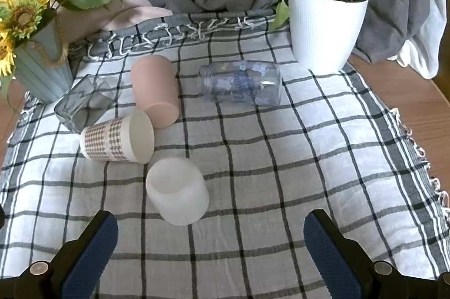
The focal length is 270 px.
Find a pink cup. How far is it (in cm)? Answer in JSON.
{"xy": [155, 91], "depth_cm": 37.8}
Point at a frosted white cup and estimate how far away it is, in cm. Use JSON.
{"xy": [177, 190], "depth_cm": 27.0}
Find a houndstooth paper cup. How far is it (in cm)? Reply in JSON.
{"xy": [117, 138], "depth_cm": 32.7}
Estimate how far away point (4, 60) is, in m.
0.316
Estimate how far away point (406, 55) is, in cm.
43.3
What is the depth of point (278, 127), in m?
0.386
